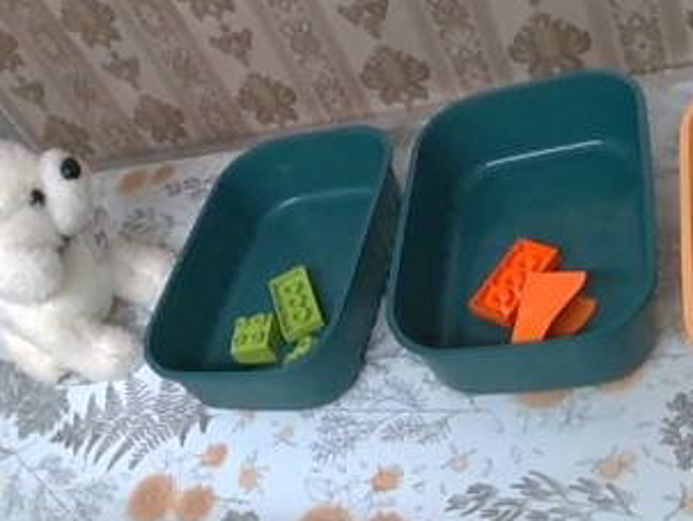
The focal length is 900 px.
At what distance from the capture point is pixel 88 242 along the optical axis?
0.716 m

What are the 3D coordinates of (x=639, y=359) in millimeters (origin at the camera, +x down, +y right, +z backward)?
(58, 171, -544)

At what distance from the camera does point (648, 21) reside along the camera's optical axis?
0.724 meters

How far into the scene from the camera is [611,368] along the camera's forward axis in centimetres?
53.7

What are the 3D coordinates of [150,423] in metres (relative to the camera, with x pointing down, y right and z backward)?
(0.128, -0.155, -0.693)

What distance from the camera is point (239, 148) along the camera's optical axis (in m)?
0.931

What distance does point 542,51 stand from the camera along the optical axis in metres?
0.771

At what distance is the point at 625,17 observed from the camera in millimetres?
725

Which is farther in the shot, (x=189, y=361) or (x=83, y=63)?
(x=83, y=63)

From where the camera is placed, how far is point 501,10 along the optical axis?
0.749 m

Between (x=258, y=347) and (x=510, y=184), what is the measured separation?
230mm

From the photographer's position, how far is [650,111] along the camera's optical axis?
27.66 inches

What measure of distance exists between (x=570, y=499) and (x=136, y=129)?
656 millimetres

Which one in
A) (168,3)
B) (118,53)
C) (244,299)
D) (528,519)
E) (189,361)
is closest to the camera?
(528,519)

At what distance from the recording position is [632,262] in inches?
23.86

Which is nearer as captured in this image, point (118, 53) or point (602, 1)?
point (602, 1)

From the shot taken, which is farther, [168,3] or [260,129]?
[260,129]

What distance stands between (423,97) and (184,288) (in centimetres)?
29.7

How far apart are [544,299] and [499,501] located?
129mm

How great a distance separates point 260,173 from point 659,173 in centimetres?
31.9

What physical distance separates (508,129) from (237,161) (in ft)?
0.744

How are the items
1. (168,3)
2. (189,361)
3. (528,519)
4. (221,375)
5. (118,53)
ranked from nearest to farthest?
(528,519) < (221,375) < (189,361) < (168,3) < (118,53)

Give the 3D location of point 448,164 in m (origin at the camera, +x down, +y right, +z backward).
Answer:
(-0.074, 0.077, -0.697)
